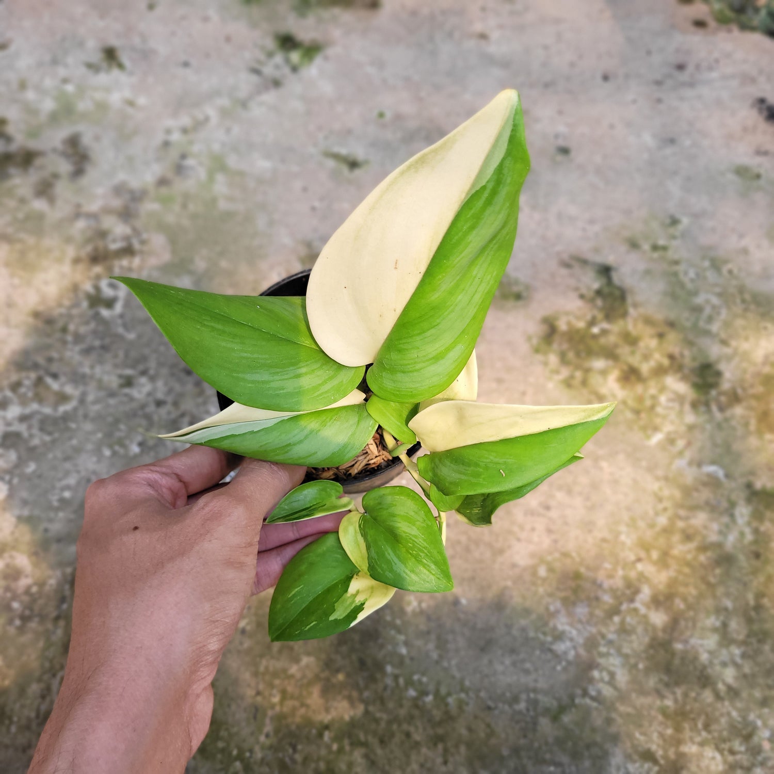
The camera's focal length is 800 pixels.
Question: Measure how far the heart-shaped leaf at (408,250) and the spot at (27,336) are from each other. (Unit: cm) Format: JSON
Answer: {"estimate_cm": 31.3}

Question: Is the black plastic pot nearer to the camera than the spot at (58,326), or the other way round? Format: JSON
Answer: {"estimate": "black plastic pot"}

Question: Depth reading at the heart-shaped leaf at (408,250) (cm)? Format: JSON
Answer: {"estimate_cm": 30.1}

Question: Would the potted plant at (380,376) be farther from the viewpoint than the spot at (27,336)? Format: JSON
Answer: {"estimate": false}

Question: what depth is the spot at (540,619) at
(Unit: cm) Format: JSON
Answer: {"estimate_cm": 46.5}

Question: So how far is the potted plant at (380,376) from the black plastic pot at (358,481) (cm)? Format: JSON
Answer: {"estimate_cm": 6.8}

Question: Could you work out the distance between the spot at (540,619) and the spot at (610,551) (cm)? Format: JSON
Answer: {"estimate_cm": 5.9}

